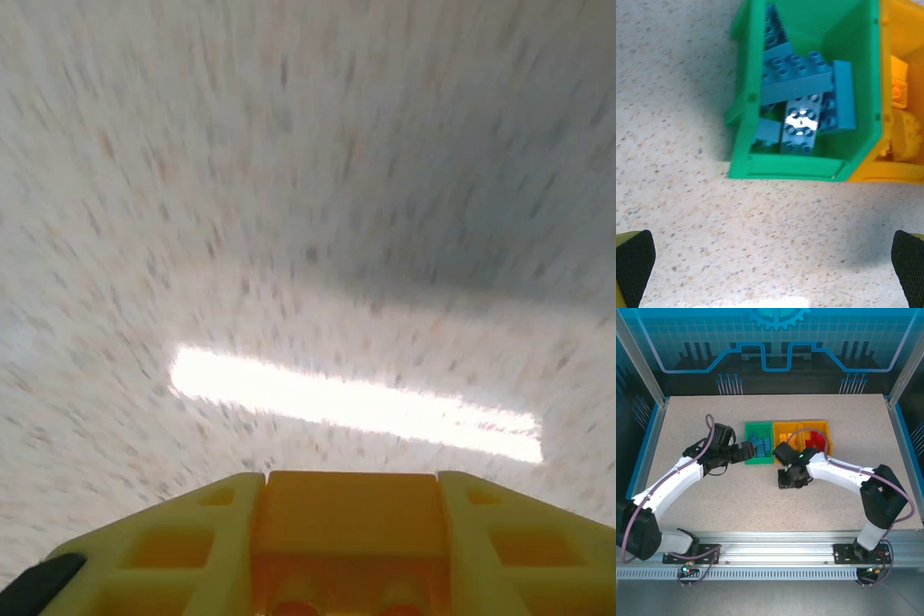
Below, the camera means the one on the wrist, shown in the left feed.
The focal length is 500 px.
What's the length of the vector from the table at pixel <354, 192> to the blurred orange brick at pixel <348, 513>, in cm? No need to be exact. Digits only. Answer: 9
What's the length of the vector from the spot at pixel <55, 66> to the spot at pixel <176, 26>, in cm? No need to be exact. Digits only. Answer: 4
What's the length of the vector from the spot at pixel <502, 147> to the spot at pixel <424, 381>, in cm? No need to be exact. Digits only. Answer: 7
What's the length of the vector from the spot at pixel <574, 179> to the spot at pixel <204, 466>, in cm? No need to be exact. Digits only. Answer: 14
Is the table at pixel <354, 192> at a shallower depth than the blurred orange brick at pixel <348, 513>? (yes/no) Answer: No.
What's the range from the camera to the spot at pixel <574, 179>, in cm? No need to be exact. Digits only. Answer: 12
What's the depth of the spot at pixel <55, 66> in this frame, in cm? No need to be exact. Digits only. Answer: 15
the depth at the spot at pixel <502, 147>, in cm? No need to be exact. Digits only. Answer: 12
